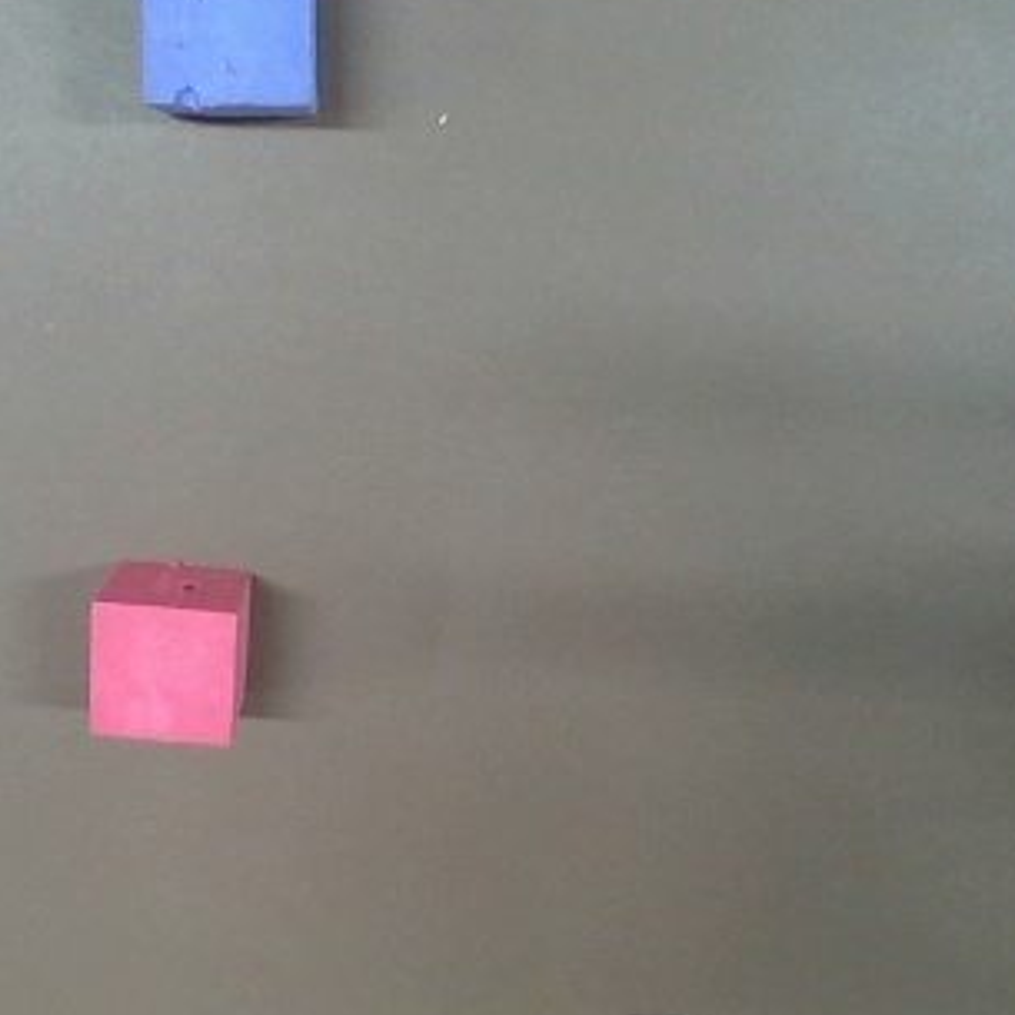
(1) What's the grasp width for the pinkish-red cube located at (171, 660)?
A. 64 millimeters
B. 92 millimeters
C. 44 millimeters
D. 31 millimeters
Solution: A. 64 millimeters
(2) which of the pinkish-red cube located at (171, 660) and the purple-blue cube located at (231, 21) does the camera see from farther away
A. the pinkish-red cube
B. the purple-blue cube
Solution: A. the pinkish-red cube
